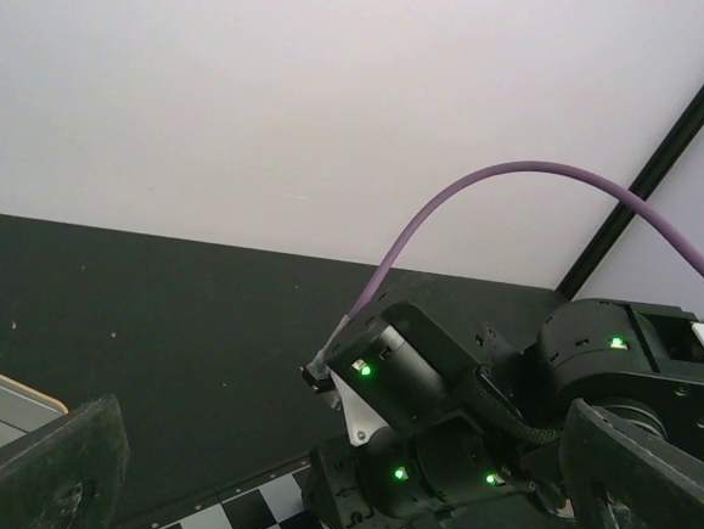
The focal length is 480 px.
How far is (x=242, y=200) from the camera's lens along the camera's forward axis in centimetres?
66.4

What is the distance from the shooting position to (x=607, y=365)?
19.4 centimetres

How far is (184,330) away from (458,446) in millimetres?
356

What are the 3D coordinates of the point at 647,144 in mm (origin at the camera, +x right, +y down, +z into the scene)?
(527, -215, 856)

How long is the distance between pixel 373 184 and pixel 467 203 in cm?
18.2

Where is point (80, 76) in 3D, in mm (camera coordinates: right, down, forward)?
(-298, -207, 514)

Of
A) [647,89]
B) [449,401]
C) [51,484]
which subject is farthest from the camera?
[647,89]

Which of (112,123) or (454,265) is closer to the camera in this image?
(112,123)

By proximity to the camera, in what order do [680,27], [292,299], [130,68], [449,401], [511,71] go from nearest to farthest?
[449,401]
[130,68]
[292,299]
[511,71]
[680,27]

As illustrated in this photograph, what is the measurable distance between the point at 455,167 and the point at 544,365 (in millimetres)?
564

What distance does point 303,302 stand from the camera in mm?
625

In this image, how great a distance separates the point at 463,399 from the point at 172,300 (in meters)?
0.410

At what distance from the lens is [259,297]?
1.973ft

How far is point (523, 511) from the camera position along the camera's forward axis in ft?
1.548

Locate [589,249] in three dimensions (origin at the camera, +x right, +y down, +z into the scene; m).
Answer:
(0.477, -0.029, 0.965)

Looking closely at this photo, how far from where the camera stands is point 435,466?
245 millimetres

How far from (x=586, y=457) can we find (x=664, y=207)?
950mm

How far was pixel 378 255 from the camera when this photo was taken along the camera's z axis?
80.6 cm

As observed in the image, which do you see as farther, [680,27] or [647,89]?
[647,89]

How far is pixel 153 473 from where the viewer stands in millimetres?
367

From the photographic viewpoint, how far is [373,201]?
0.737 meters

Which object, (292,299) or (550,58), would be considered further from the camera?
(550,58)

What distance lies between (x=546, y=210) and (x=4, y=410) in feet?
2.737
